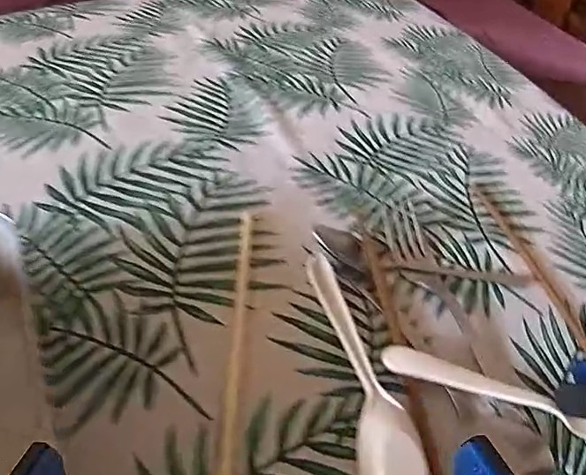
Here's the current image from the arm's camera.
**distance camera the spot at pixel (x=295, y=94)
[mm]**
That's 443 millimetres.

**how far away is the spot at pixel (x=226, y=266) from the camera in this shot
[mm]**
The spot at pixel (x=226, y=266) sits about 289 millimetres away.

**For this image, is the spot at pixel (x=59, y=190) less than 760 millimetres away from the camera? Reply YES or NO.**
YES

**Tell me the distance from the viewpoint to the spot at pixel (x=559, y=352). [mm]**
The camera is 282 millimetres from the spot at pixel (x=559, y=352).

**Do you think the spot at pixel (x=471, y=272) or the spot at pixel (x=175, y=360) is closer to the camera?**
It looks like the spot at pixel (x=175, y=360) is nearer.

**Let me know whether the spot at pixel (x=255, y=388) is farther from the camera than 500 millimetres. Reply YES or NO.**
NO

